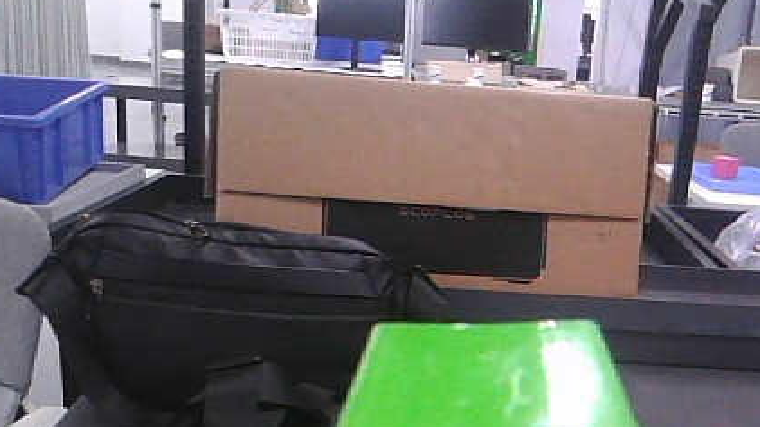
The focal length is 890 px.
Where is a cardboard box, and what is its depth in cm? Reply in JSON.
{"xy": [512, 190], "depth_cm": 93.0}
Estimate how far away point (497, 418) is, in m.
0.088
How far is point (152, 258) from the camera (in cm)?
75.5
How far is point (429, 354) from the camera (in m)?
0.102
